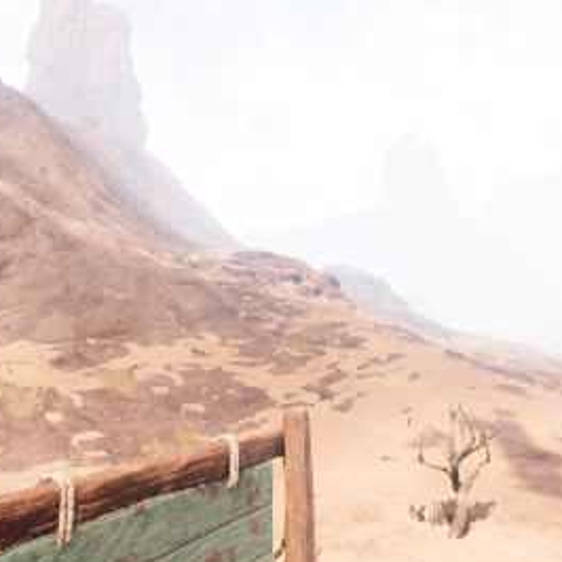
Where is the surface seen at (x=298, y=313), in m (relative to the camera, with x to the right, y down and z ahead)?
(0.66, 1.13, 27.08)

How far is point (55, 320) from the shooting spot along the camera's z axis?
23677 mm

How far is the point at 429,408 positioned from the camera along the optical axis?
19.6 meters

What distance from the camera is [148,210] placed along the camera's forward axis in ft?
225

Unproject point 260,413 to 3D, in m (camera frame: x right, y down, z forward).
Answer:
(-0.60, 3.56, 19.69)

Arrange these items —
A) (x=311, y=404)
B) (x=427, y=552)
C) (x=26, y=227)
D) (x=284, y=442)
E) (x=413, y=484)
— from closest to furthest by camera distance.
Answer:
(x=284, y=442) → (x=427, y=552) → (x=413, y=484) → (x=311, y=404) → (x=26, y=227)

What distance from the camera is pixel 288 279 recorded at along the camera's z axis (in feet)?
130

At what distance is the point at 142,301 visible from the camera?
25250 millimetres

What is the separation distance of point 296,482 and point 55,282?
23157mm

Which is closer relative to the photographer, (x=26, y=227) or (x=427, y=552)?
(x=427, y=552)

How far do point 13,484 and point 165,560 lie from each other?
43.9 feet

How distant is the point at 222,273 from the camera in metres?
30.9

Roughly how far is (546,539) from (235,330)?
15722 mm

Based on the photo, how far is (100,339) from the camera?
23.0m

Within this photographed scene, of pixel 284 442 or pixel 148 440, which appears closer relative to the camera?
pixel 284 442

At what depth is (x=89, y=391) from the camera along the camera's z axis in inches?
741

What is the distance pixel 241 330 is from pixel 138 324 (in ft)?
12.4

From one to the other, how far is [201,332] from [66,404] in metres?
7.39

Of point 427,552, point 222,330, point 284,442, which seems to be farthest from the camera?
point 222,330

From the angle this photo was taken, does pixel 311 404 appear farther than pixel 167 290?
No

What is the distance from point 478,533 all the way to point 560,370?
53.6 meters

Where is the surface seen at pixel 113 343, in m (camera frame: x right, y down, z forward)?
(-5.59, 1.92, 22.82)

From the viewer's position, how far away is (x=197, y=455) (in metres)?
3.27
